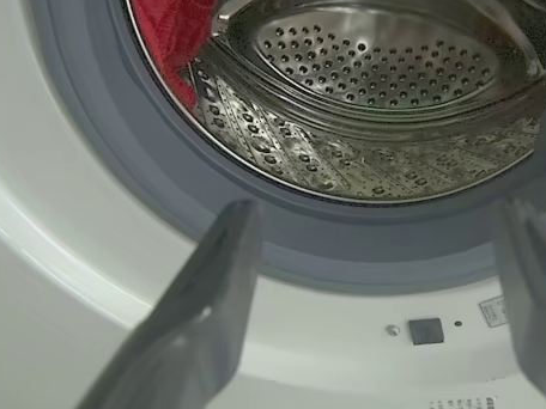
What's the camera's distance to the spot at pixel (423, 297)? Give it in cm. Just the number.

38.5

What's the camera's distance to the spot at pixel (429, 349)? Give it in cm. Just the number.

40.8

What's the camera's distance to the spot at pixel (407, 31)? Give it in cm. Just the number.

67.1

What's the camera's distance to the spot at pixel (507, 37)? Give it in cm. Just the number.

64.1

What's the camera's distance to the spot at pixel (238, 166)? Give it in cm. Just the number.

43.6

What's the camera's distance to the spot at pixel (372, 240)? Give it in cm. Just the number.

39.3

